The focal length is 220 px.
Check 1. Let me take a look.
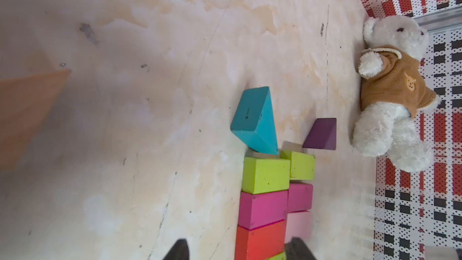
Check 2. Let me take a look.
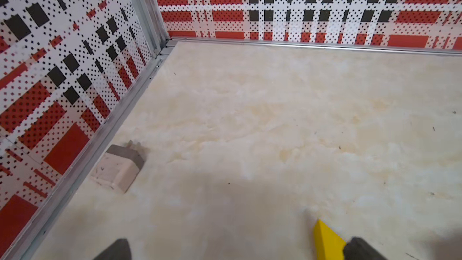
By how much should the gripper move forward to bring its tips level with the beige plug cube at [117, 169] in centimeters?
14.4
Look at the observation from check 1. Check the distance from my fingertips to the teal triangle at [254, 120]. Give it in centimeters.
10.2
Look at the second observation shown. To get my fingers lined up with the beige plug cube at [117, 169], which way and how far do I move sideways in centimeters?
left by 13.7
